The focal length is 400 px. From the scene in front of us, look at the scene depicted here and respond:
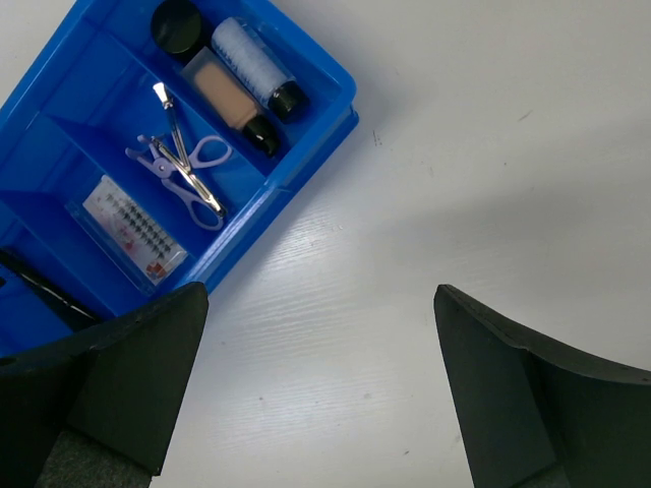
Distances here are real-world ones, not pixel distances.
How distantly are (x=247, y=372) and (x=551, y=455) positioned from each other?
333 millimetres

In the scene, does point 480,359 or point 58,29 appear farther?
point 58,29

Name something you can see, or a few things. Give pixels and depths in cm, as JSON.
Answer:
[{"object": "bare worktop", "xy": [458, 153], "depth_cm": 33.0}]

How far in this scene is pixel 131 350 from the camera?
9.7cm

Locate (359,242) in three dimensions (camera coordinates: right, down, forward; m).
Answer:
(0.022, 0.001, 0.346)

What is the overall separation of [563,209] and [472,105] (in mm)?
113

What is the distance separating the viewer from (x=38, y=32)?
1.230 feet

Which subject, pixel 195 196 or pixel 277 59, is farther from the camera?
pixel 195 196

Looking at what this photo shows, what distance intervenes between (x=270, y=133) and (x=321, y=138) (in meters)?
0.071

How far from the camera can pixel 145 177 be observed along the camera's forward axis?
0.354 metres

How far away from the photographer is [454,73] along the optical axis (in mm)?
326

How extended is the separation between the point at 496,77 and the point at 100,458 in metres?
0.349

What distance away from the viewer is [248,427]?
37.3cm

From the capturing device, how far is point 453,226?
0.335m

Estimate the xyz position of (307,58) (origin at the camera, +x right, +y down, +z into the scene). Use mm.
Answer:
(-18, -120, 262)

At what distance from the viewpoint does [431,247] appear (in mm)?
338

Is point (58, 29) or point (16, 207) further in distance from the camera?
point (16, 207)

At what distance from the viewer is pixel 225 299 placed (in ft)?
1.203
